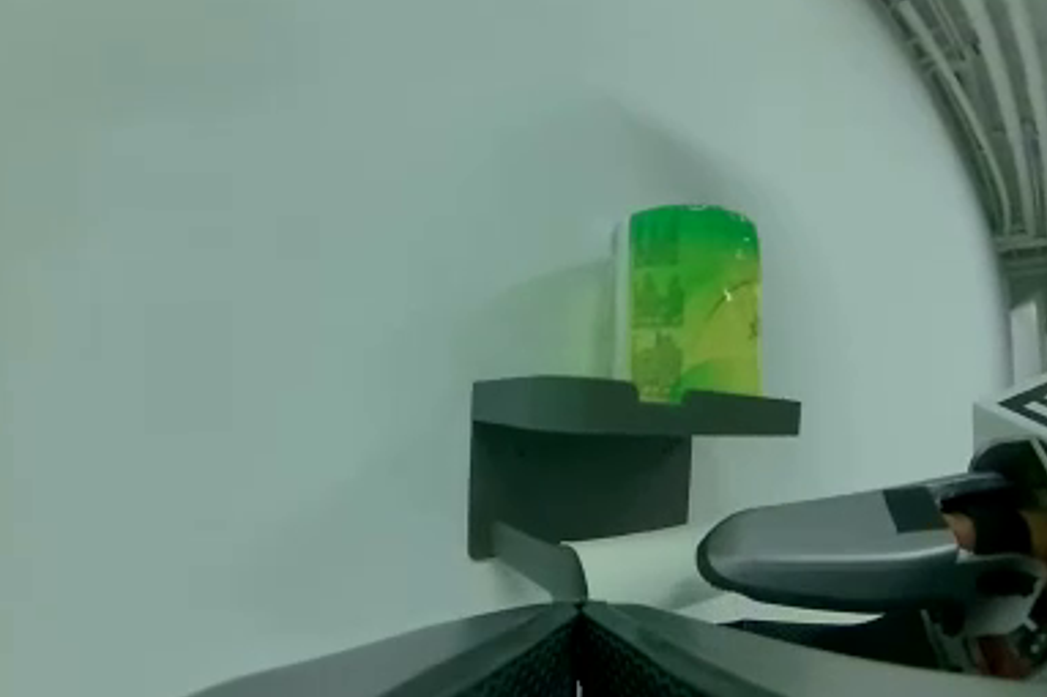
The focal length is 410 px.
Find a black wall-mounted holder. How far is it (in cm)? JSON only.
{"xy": [572, 460], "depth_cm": 24.6}
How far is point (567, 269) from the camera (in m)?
0.244
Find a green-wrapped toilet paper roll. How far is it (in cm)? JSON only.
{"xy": [687, 261], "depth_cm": 19.2}
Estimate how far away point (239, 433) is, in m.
0.153
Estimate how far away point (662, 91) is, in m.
0.290
